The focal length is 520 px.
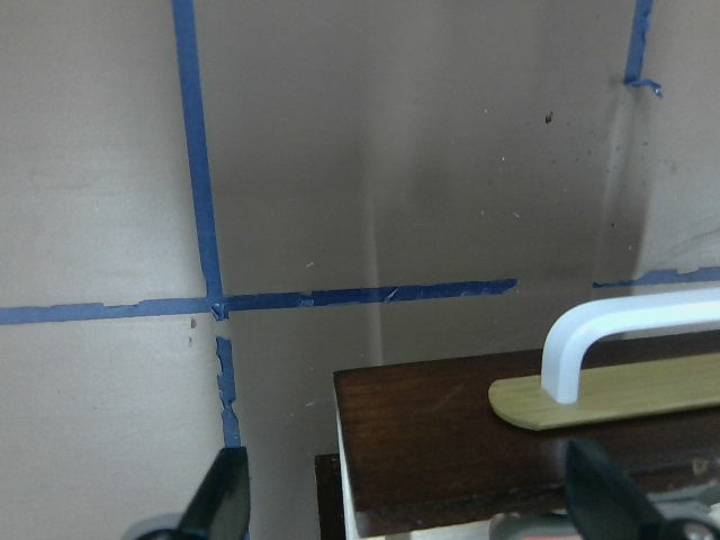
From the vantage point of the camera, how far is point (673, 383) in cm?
19.1

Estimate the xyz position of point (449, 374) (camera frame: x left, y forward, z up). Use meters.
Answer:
(-0.035, 0.213, -0.042)

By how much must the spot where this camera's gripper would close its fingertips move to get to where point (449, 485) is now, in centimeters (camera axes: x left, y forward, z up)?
(-1.5, 0.3, -0.9)

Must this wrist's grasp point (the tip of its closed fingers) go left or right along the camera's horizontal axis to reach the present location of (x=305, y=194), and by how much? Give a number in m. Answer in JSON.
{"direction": "left", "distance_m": 0.045}

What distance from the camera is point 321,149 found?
286mm

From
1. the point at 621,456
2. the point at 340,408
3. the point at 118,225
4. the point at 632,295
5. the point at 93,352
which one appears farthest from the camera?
the point at 632,295

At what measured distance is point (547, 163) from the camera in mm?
307

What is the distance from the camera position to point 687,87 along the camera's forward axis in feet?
0.996

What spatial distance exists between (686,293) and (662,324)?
1.8 cm

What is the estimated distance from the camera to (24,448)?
1.048 feet

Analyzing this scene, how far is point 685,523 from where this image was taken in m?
0.105

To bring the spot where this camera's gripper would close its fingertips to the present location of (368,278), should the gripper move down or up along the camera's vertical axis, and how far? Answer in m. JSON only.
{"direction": "up", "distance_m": 0.054}

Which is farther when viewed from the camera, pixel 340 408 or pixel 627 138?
pixel 627 138

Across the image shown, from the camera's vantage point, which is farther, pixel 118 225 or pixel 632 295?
pixel 632 295

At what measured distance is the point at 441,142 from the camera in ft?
0.965

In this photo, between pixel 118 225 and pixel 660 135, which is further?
pixel 660 135

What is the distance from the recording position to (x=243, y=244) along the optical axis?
0.976 feet

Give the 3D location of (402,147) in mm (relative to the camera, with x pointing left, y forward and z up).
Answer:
(-22, 292, 70)

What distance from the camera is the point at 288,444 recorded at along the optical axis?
34.5cm

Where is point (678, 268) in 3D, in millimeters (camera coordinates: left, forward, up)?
(-208, 343, 3)

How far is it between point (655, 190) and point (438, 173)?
0.458 feet

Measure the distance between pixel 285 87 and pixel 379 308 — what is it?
0.139 meters

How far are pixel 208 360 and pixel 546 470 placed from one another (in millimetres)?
215

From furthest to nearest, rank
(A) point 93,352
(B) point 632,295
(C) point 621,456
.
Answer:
(B) point 632,295 → (A) point 93,352 → (C) point 621,456

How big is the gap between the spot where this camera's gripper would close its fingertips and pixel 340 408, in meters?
0.043

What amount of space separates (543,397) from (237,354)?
19.3 cm

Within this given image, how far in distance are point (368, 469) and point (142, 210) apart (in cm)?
19.3
